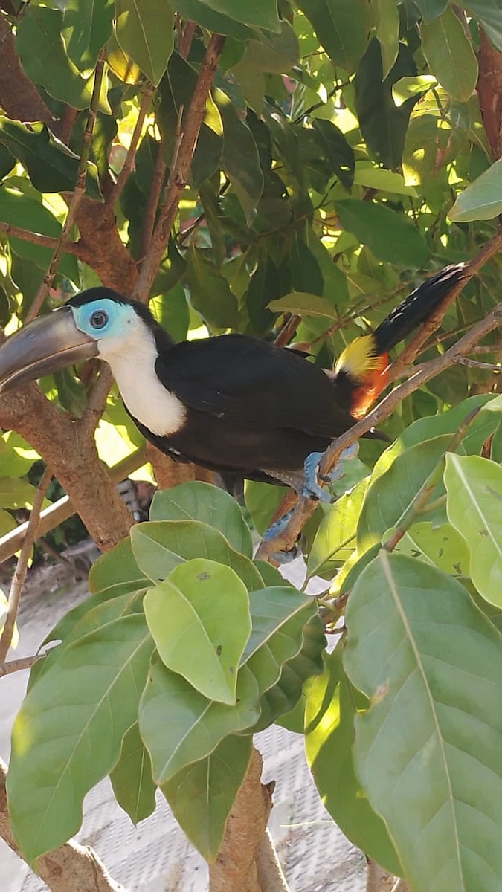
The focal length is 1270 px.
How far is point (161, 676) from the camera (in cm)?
82.0
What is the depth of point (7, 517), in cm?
155.2
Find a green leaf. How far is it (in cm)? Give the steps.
Location: (85, 736)
Edges: (20, 847), (127, 616)
Size in pixels = √((127 - 20)² + (847 - 616)²) = 255 px
Actual size ≈ 16.9 cm
Depth = focal length · actual size / size in pixels = 1270 · 16.9 / 255 = 84.2 cm
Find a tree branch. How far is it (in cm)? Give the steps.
Location: (178, 168)
Edges: (141, 299), (218, 34)
Size in pixels = √((218 - 141)² + (299 - 34)²) = 276 px
Actual size ≈ 27.9 cm
Depth = focal length · actual size / size in pixels = 1270 · 27.9 / 276 = 128.4 cm
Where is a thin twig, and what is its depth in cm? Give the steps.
Location: (76, 191)
Edges: (30, 320), (103, 49)
Size in pixels = √((103 - 30)² + (320 - 49)²) = 281 px
Actual size ≈ 27.3 cm
Depth = focal length · actual size / size in pixels = 1270 · 27.3 / 281 = 123.4 cm
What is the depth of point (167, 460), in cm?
159.4
